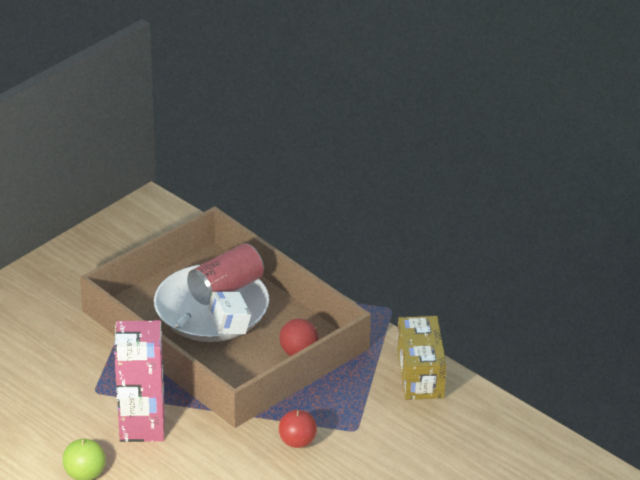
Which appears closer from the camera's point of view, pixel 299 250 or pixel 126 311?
pixel 126 311

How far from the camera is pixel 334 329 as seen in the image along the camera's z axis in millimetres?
3953

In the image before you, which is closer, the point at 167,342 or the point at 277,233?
the point at 167,342

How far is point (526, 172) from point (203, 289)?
1.80 metres

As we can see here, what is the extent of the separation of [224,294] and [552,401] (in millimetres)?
1228

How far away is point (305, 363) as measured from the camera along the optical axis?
3809mm

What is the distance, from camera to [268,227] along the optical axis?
535.6cm

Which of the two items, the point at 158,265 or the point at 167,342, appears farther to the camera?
the point at 158,265

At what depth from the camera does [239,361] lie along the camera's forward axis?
12.742 feet

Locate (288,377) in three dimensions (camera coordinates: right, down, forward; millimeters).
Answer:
(-51, 224, 3794)

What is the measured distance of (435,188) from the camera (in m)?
5.48

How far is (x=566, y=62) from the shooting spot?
592.0 cm

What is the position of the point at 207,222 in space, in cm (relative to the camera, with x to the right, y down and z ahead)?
(-19.8, -3.1, 409.9)

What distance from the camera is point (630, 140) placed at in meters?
5.65

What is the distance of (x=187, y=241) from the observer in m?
4.08

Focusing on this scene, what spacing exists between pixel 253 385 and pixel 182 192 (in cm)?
177.0

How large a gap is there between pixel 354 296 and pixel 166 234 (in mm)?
1180

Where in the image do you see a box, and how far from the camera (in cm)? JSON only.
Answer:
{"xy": [228, 313], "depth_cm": 383.3}
